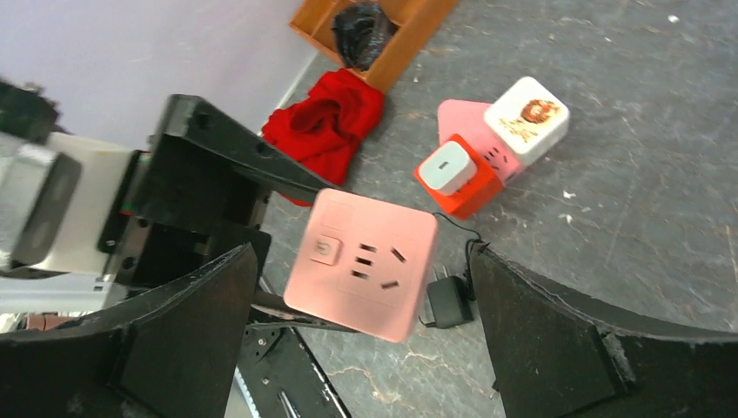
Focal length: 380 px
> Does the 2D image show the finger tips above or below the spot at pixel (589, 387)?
Above.
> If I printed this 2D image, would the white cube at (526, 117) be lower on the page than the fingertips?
No.
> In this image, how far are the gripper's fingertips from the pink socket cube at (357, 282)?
23 mm.
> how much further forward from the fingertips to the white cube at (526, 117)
195 mm.
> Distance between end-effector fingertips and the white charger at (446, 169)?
192 mm.
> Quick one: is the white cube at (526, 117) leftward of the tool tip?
No.
